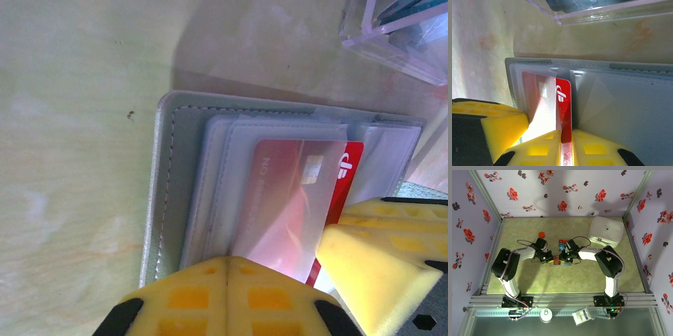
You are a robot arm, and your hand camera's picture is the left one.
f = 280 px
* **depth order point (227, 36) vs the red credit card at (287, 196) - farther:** red credit card at (287, 196)
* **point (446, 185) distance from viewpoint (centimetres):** 26
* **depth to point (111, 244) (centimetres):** 8
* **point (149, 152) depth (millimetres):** 71
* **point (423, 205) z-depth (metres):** 0.12
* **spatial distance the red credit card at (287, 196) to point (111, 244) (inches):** 2
